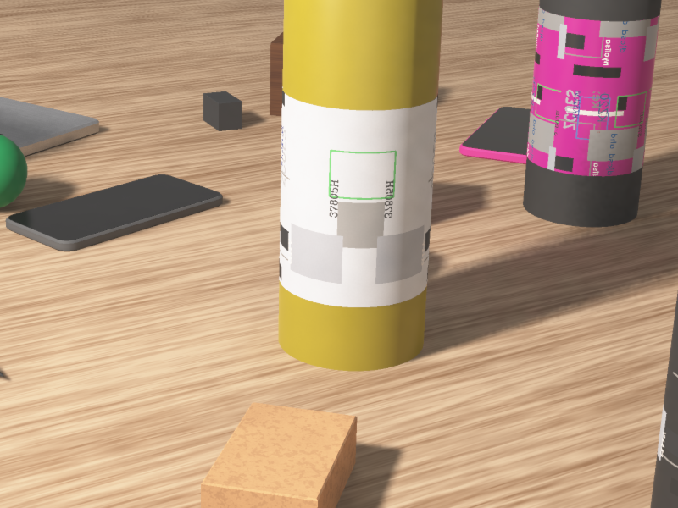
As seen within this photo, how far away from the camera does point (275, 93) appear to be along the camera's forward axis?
131.5 cm

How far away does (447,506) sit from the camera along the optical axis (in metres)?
0.68

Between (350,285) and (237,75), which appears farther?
(237,75)

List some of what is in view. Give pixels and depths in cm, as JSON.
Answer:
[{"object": "phone", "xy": [113, 212], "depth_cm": 103.6}, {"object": "box", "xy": [283, 460], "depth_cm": 66.5}]

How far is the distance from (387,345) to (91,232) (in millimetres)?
276

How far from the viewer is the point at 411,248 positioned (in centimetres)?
80.7

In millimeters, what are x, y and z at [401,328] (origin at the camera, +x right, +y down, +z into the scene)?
(36, 43, 821)

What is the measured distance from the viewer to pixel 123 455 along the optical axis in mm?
720

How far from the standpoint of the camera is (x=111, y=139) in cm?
123.6

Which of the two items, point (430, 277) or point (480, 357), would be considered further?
point (430, 277)

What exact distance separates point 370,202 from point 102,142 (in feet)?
1.64

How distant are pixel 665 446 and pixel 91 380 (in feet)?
1.08

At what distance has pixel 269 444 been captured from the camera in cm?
67.9

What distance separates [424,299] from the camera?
83.7 cm

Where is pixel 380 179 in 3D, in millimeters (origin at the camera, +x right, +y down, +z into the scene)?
(23, -41, 779)

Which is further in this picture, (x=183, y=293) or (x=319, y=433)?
(x=183, y=293)

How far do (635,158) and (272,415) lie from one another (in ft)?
1.50

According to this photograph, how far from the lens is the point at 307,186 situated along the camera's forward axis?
790mm
